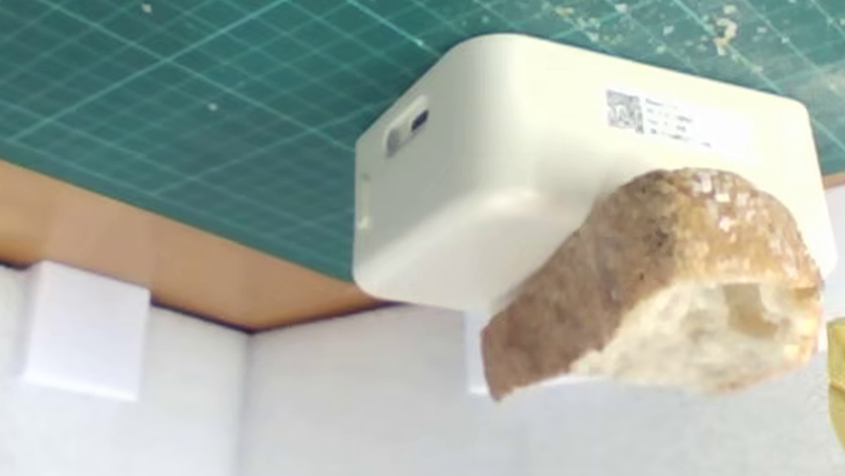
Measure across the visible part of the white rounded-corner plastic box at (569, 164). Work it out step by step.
True span ≈ 16.3 cm
Edges: (355, 191), (812, 134)
Apparent span = sqrt((812 - 355)^2 + (191 - 134)^2) = 461 px
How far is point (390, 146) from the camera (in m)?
0.364
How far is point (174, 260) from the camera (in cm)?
54.5
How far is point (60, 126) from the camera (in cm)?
39.8
